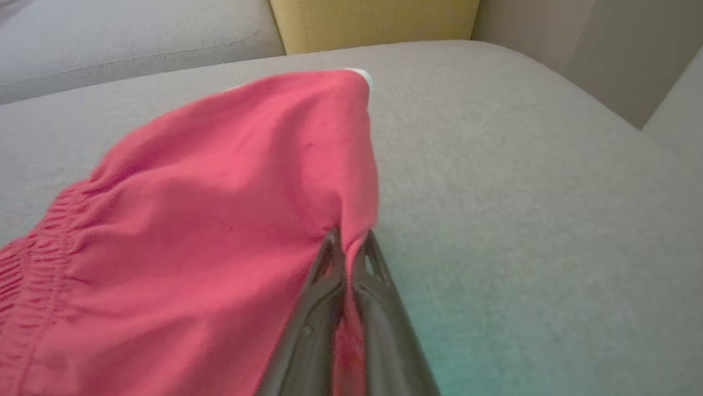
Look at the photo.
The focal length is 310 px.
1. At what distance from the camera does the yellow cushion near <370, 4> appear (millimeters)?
approximately 438 mm
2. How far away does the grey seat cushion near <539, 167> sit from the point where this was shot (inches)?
approximately 8.4 in
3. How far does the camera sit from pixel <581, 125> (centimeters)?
approximately 24.8 cm
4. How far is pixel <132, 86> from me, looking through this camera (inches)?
approximately 11.5 in
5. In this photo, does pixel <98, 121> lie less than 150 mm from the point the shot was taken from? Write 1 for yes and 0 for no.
0
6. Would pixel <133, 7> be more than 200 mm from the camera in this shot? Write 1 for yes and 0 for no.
1
